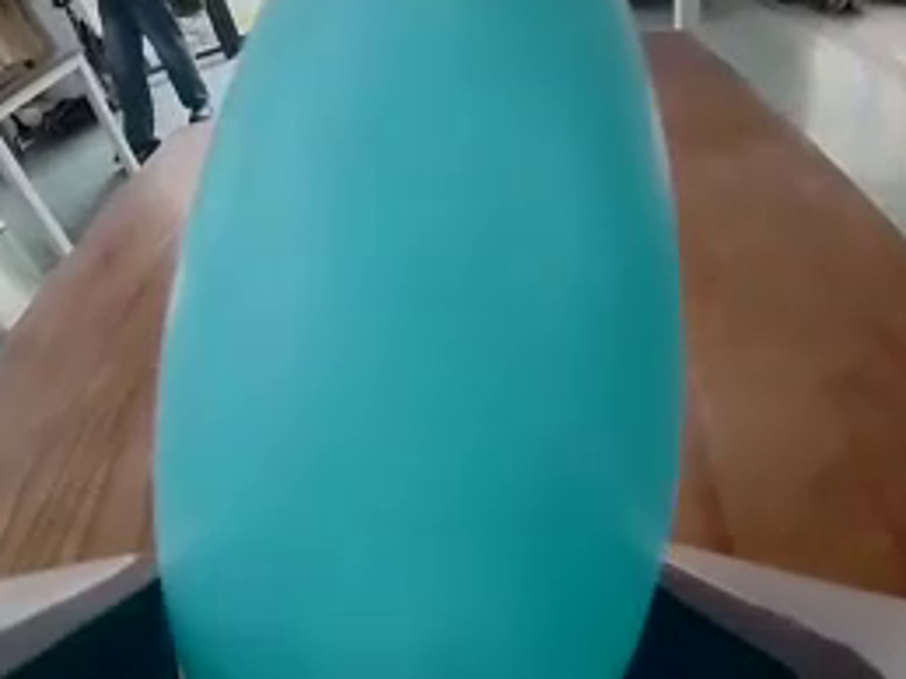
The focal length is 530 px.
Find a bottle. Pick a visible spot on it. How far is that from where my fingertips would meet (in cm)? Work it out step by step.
Where the fingertips would meet: at (433, 539), depth: about 11.0 cm
Bottle: at (425, 351), depth: about 4.7 cm
Forward = object depth - fingertip depth = 4.7 - 11.0 = -6.3 cm
Right of the fingertips: about -0.5 cm
Down from the fingertips: about -4.8 cm
Total distance = sqrt(forward^2 + right^2 + down^2) = sqrt((-6.3)^2 + (-0.5)^2 + (-4.8)^2) = 7.9 cm
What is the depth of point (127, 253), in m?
0.40
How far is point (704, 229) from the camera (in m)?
0.26
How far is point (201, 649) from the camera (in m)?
0.06
